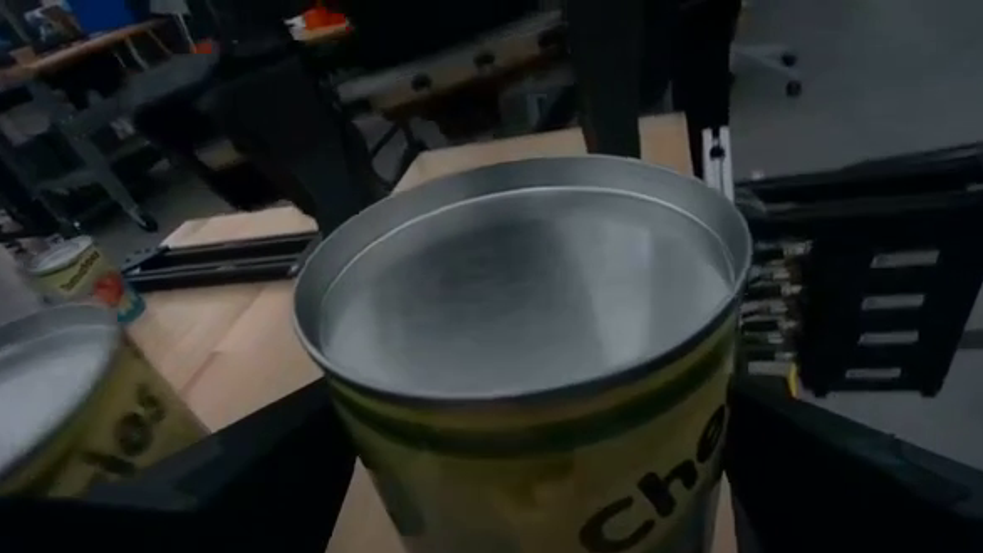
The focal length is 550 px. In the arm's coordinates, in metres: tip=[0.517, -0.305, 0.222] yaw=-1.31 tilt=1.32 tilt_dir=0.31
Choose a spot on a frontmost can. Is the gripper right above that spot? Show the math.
Frontmost can: pixel (527, 337)
Going straight down, the gripper lands at: (547, 402)
Gap right in the picture: about -0.001 m
Gap up in the picture: about -0.007 m, after correcting for the viewing angle (in raw pixels, the point is above the landing spot)
Picture right, in the arm's axes = (cos(yaw), sin(yaw)) = (cos(-1.31), sin(-1.31)) = (0.258, -0.966)
Picture up, in the arm's axes = (-sin(yaw), cos(yaw)) = (0.966, 0.258)
Move = gap right * picture right + gap up * picture up = -0.001 * (0.258, -0.966) + (-0.007) * (0.966, 0.258) = (-0.007, -0.001) m
New position = tip + move = (0.517, -0.305) + (-0.007, -0.001) = (0.510, -0.306) m
Length of the move = sqrt((-0.007)^2 + (-0.001)^2) = 0.007 m
Lined up (within 0.02 m)? 0.007 < 0.02, so yes
